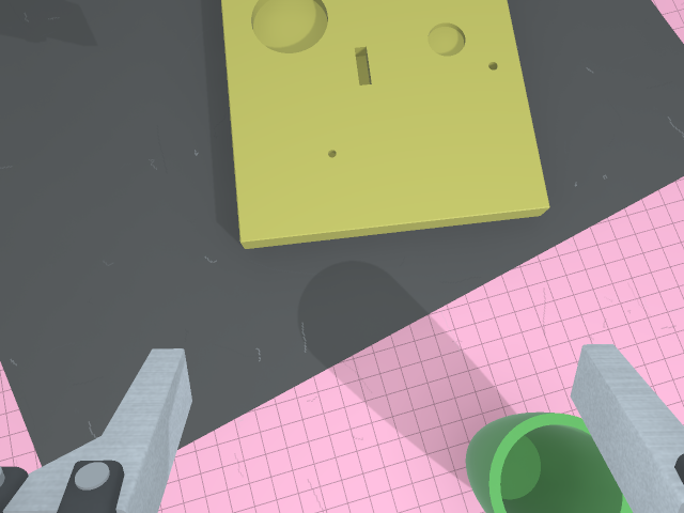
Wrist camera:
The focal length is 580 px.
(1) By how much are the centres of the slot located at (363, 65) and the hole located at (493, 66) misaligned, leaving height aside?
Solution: approximately 0.07 meters
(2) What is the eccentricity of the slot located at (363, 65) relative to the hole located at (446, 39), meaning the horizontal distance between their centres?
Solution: approximately 0.05 meters
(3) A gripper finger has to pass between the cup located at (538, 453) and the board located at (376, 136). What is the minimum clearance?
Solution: approximately 0.09 meters
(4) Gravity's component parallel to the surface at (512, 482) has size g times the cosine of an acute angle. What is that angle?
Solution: approximately 90 deg
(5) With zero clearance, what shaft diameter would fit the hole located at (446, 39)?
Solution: approximately 0.02 meters
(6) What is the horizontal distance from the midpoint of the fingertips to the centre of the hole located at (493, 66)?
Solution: approximately 0.17 meters
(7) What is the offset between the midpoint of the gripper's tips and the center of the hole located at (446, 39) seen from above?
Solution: approximately 0.18 meters
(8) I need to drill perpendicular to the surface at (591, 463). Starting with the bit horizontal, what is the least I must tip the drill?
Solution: approximately 3 deg
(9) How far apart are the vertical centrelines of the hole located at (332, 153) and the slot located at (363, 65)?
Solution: approximately 0.05 meters
